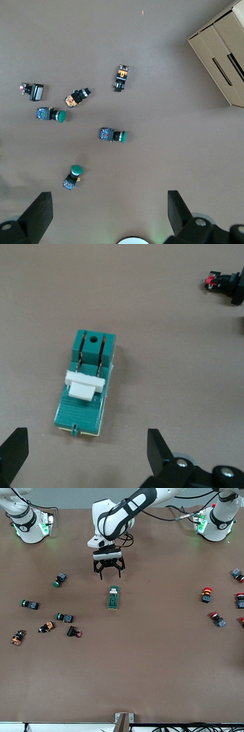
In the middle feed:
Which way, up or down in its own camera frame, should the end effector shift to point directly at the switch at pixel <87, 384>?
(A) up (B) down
(A)
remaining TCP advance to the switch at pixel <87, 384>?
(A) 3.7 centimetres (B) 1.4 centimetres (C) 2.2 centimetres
(A)
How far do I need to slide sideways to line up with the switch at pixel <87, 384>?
left 0.3 centimetres
